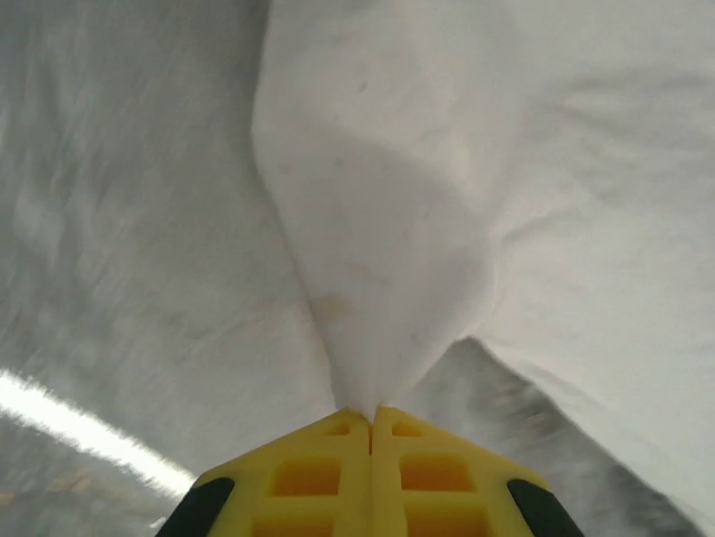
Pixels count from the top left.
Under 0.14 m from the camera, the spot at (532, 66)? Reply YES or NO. NO.
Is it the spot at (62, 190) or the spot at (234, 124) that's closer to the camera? The spot at (62, 190).
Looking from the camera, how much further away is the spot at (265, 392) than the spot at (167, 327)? Approximately 0.032 m.
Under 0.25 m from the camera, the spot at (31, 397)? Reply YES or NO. YES.
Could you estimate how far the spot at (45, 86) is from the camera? Approximately 0.173 m.
